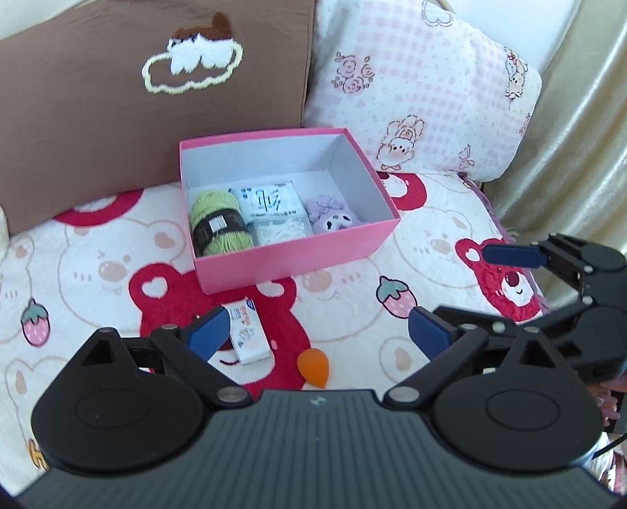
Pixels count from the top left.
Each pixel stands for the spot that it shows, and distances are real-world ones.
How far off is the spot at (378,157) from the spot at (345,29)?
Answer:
About 278 millimeters apart.
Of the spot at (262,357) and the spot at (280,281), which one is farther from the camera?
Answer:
The spot at (280,281) is the farther one.
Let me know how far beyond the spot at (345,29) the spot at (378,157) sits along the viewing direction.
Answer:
The spot at (378,157) is farther by 197 millimeters.
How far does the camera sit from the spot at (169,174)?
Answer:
The spot at (169,174) sits about 454 millimeters away.
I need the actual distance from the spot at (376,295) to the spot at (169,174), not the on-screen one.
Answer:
My estimate is 404 millimeters.
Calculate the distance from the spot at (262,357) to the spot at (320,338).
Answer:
Just about 90 millimeters.
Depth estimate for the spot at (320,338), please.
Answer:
Approximately 397 millimeters.
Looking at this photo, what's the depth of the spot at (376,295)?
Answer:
The spot at (376,295) sits about 454 millimeters away.
